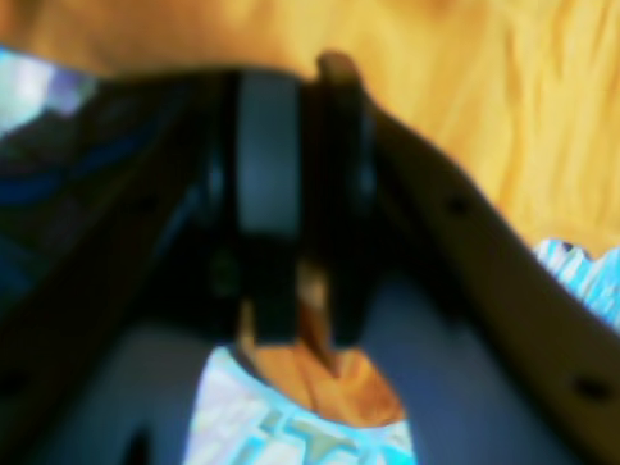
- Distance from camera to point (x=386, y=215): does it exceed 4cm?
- yes
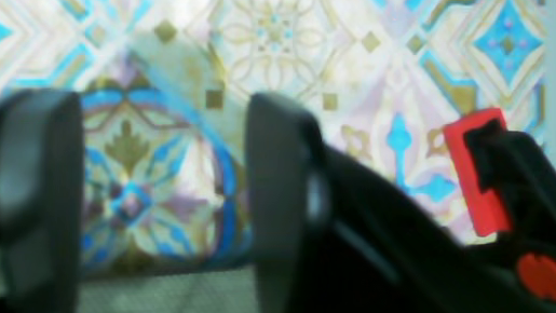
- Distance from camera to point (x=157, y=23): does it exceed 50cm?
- no
